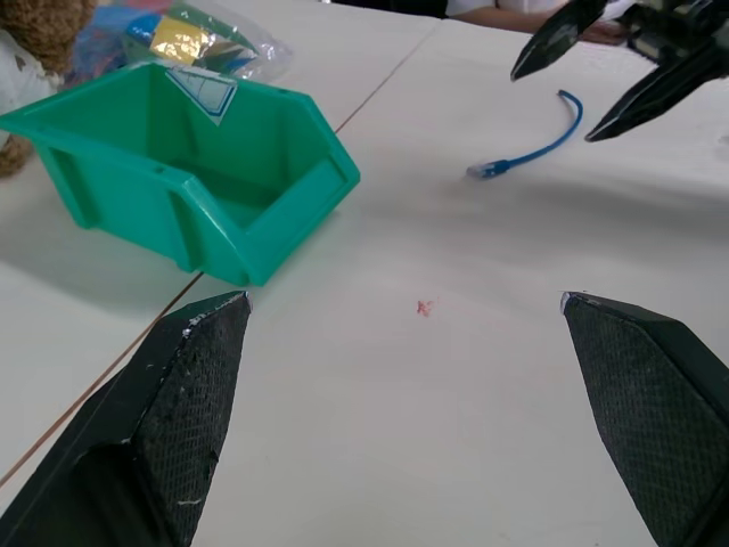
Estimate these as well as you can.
Give the depth of pixel (401, 55) relative to the camera. I need it in meters.
0.522

camera to pixel (420, 193) distance pls
I need it in meters.
0.336

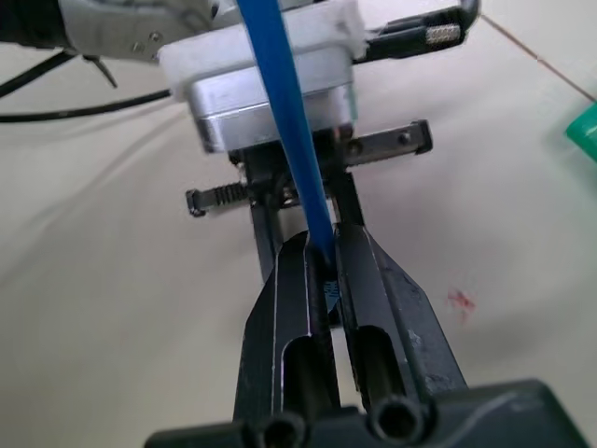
Give the depth of pixel (503, 94) relative to the camera. I need it in meters.
0.228

camera to pixel (576, 195) distance pls
I need it in meters.
0.194

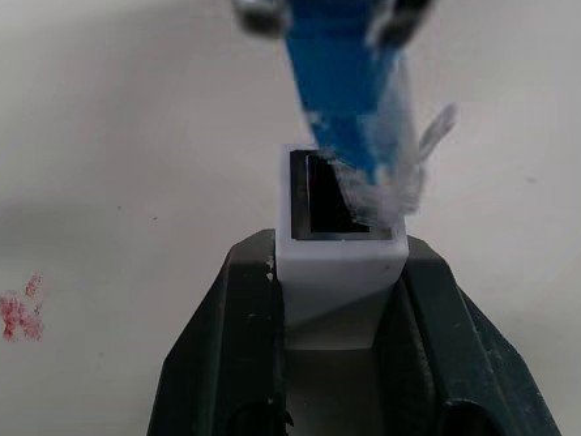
Give the depth of the white coupler at pixel (334, 263) relative to the camera. I need it in meters.
0.071

camera to pixel (128, 300) distance pls
I need it in meters.
0.102

